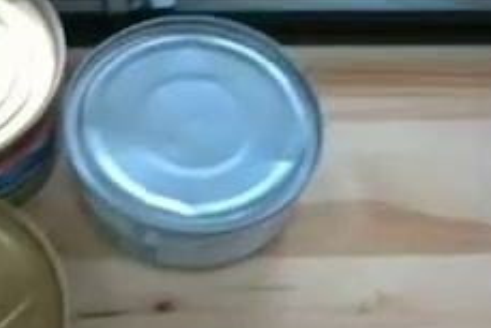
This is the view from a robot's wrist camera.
### Is the tin at 191,121 small enough across to fit a 13 cm opening? Return a boolean.
True

### How much distance separates the camera from the tin at 191,121? Reply in plain English.
The estimated depth of the tin at 191,121 from the camera is 23 cm.

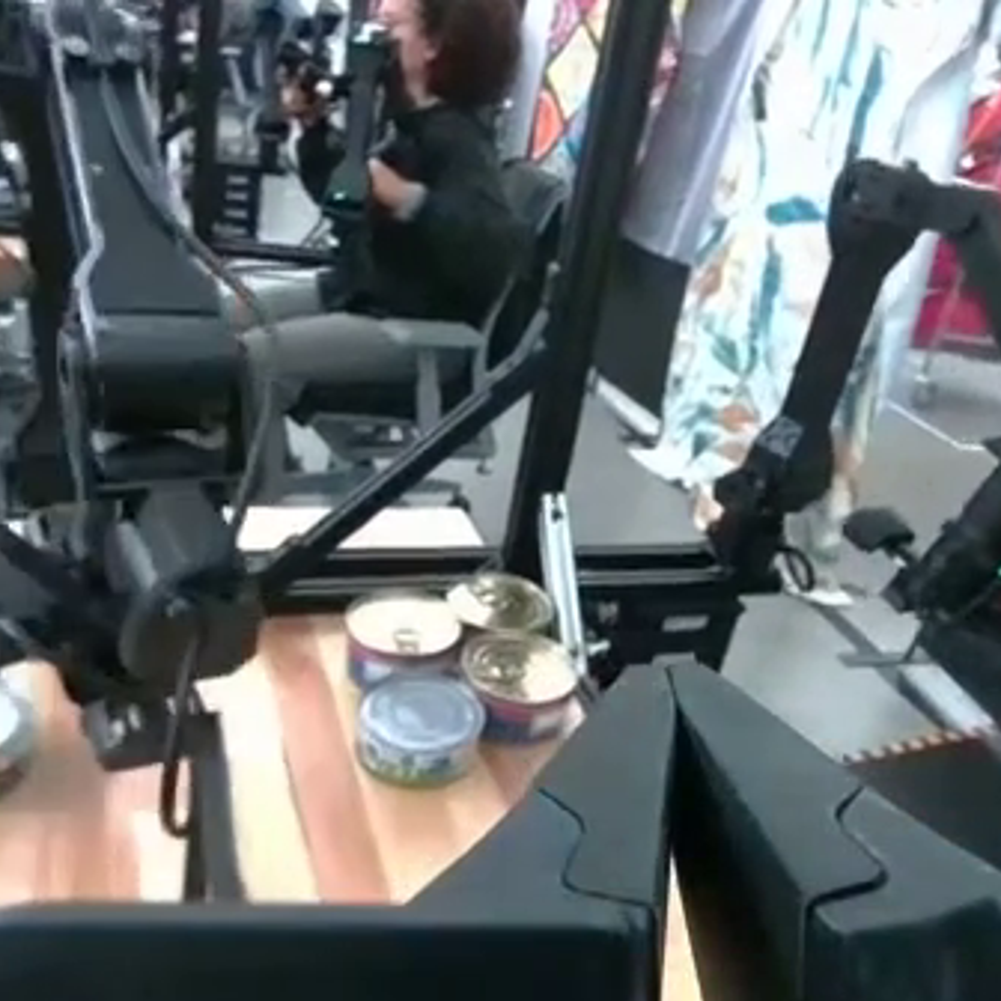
### Is the blue-labelled tin at 397,624 small enough across to fit a 20 cm opening? Return a boolean.
True

### How much distance separates the camera from the blue-labelled tin at 397,624? Reply in plain English.
The estimated depth of the blue-labelled tin at 397,624 from the camera is 72 cm.

